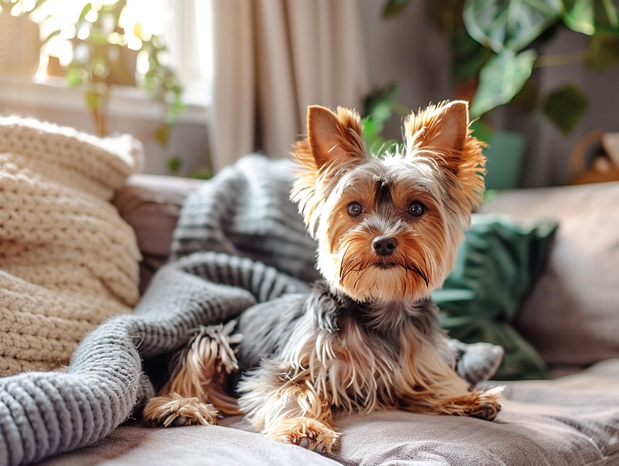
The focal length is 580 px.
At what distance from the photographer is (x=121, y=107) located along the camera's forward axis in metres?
2.67

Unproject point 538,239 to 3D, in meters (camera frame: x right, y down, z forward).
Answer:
(0.90, 0.03, 2.28)

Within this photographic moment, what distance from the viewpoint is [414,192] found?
1.31 metres

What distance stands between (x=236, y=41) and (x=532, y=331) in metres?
1.87

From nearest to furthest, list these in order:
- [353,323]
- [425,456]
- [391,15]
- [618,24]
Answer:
[425,456] → [353,323] → [618,24] → [391,15]

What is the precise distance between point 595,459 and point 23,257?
4.71 feet

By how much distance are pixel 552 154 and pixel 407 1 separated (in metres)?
1.39

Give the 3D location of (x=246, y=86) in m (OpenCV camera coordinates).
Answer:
(-0.31, -0.71, 2.82)

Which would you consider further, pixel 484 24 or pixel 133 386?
pixel 484 24

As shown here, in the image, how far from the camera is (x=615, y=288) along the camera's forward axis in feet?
6.89

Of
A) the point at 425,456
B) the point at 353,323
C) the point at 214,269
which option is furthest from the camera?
the point at 214,269

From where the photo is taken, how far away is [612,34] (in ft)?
9.52

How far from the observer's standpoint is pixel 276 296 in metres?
1.77

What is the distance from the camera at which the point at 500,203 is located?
2.74 m

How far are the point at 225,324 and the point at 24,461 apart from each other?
720 mm

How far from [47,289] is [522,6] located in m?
2.58

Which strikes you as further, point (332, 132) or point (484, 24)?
point (484, 24)

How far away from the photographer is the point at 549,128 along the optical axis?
12.5ft

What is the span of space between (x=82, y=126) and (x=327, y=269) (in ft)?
5.59

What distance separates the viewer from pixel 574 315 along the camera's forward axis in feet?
7.08

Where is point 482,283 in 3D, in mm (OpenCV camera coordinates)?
(622, 182, 2091)

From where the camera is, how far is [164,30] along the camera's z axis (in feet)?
9.91

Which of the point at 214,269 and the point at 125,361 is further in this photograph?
the point at 214,269
